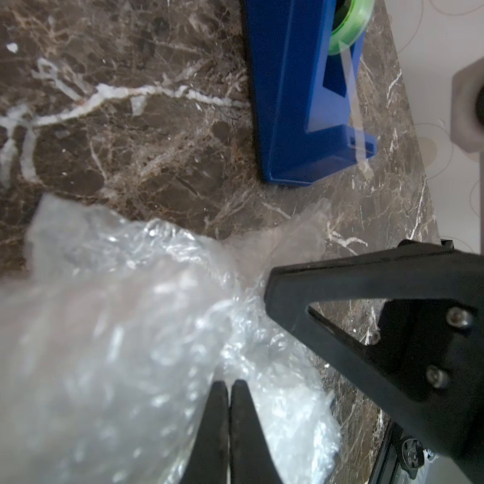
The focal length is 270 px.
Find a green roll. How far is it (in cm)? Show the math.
Pixel: (354, 17)
Opposite edges: (333, 24), (364, 29)
Apparent span = sqrt((364 - 333)**2 + (29 - 24)**2) = 31 px
Actual span ~ 2.0 cm
Depth = focal length * actual span / apparent span = 270 * 2.0 / 31 = 17.4 cm
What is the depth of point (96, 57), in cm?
13.8
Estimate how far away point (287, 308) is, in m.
0.105
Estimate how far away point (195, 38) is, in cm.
17.8
